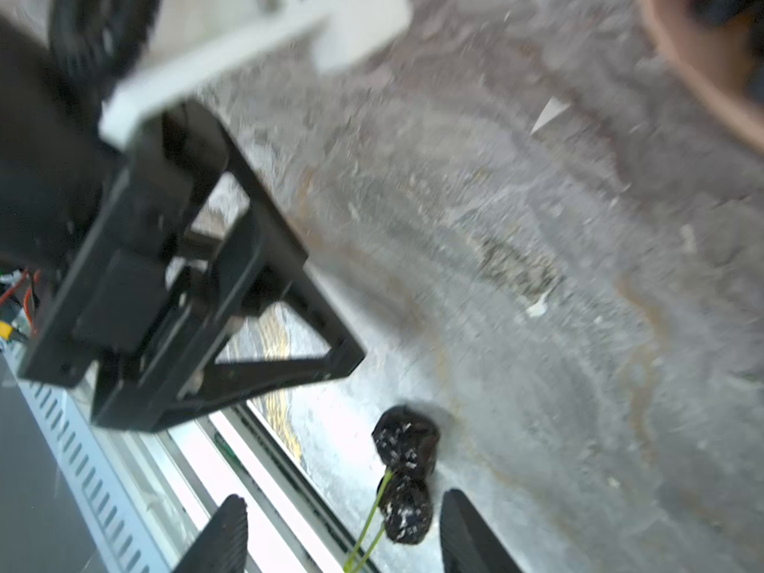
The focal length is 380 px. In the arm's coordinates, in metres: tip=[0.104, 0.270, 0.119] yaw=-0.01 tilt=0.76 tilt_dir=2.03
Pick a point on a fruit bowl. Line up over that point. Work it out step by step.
Fruit bowl: at (692, 43)
Going straight down, the gripper lands at: (412, 450)
Gap right in the picture: about 0.109 m
Gap up in the picture: about 0.137 m
Picture right, in the arm's axes = (cos(yaw), sin(yaw)) = (cos(-0.01), sin(-0.01)) = (1.000, -0.010)
Picture up, in the arm's axes = (-sin(yaw), cos(yaw)) = (0.010, 1.000)
Move = gap right * picture right + gap up * picture up = 0.109 * (1.000, -0.010) + 0.137 * (0.010, 1.000) = (0.110, 0.136) m
Goal = tip + move = (0.104, 0.270) + (0.110, 0.136) = (0.214, 0.406) m
Distance to move = sqrt(0.110^2 + 0.136^2) = 0.175 m
Lined up already (within 0.02 m)? 0.175 >= 0.02, so no
